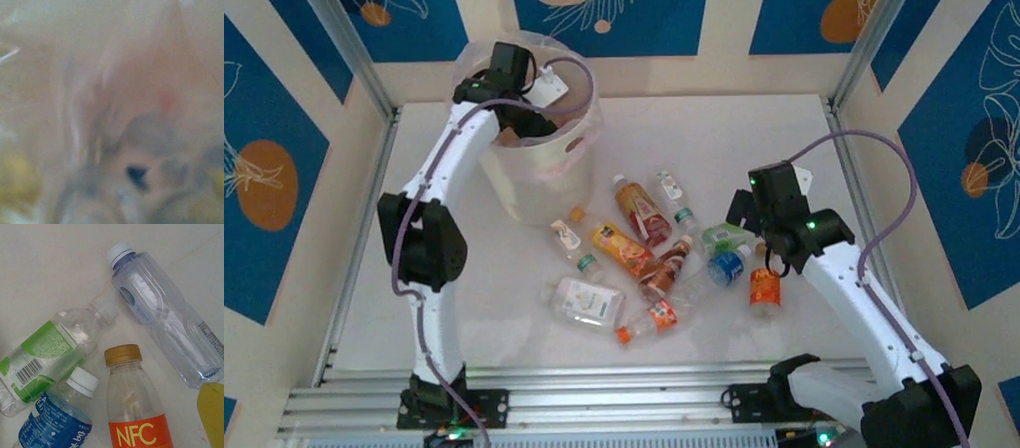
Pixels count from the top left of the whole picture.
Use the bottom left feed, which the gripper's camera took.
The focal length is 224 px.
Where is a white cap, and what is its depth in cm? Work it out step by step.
Pixel: (120, 253)
Edges: (108, 260), (129, 245)
Apparent size = √((129 − 108)² + (260 − 245)²) = 26 px
True size ≈ 3.0 cm
Distance = focal length × true size / apparent size = 224 × 3.0 / 26 = 25.8 cm
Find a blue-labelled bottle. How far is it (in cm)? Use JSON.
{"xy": [59, 423], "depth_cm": 20.1}
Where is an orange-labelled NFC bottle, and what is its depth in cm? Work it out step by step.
Pixel: (136, 403)
Edges: (106, 403), (158, 395)
Apparent size = √((158 − 106)² + (403 − 395)²) = 53 px
True size ≈ 5.4 cm
Distance = focal length × true size / apparent size = 224 × 5.4 / 53 = 22.8 cm
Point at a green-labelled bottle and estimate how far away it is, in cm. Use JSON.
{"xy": [45, 361], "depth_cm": 22.3}
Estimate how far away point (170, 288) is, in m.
0.238
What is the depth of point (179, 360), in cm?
22.9
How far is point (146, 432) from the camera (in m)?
0.198
